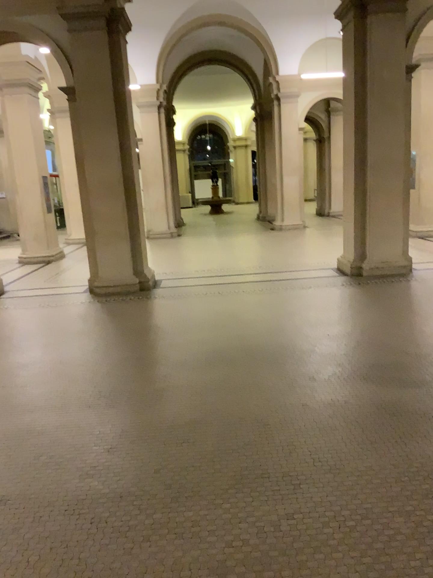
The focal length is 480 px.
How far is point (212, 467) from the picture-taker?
2816 mm

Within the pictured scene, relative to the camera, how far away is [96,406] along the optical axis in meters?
3.69

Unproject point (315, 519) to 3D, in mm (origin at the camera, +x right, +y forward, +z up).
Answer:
(490, 2344, -1155)

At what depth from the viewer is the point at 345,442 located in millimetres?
2994

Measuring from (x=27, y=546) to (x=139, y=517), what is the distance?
538mm

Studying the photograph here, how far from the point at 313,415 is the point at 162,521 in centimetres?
138

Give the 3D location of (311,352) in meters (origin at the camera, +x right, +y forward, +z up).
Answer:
(0.90, 4.52, -0.66)

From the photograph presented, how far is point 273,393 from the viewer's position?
3.74 meters

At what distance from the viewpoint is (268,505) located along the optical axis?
2459 millimetres

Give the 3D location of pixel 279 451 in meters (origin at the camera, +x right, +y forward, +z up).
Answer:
(0.39, 2.94, -1.03)

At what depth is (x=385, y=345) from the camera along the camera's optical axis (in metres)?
4.56

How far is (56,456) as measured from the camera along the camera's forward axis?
3.05 metres

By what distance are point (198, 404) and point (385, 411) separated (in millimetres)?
1346

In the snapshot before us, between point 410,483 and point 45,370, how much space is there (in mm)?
3242

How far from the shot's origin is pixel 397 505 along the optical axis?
240 cm

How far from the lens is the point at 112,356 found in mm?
4688

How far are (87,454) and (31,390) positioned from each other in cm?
126
